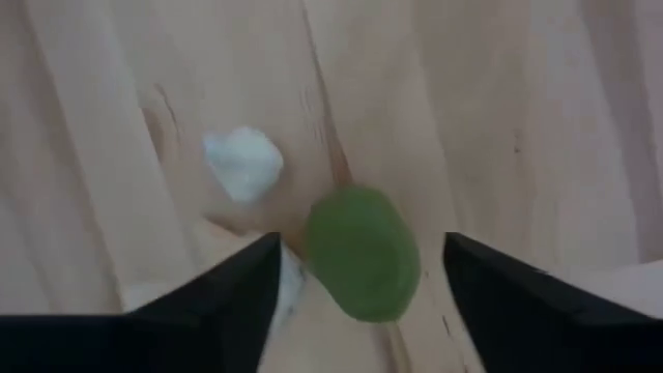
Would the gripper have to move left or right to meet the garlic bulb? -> left
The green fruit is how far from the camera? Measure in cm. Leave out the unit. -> 13.2
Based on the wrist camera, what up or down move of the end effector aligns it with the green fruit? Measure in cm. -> 1.5 down
